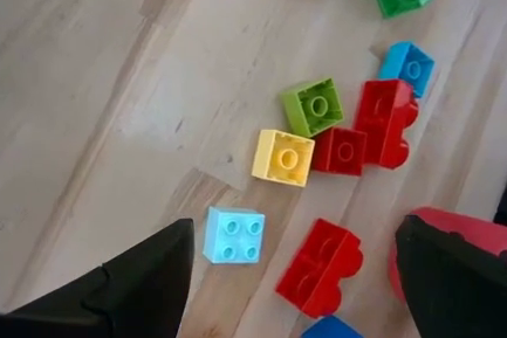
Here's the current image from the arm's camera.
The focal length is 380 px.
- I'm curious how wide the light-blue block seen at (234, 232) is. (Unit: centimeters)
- About 3.5 cm
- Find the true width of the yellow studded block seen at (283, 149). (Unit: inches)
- About 1.4 in
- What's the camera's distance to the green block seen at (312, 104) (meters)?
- About 0.247 m
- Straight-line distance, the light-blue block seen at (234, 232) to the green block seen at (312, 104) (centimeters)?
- About 9.5 cm
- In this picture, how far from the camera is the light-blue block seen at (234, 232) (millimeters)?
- About 232 mm
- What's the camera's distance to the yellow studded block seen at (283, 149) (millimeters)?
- About 245 mm
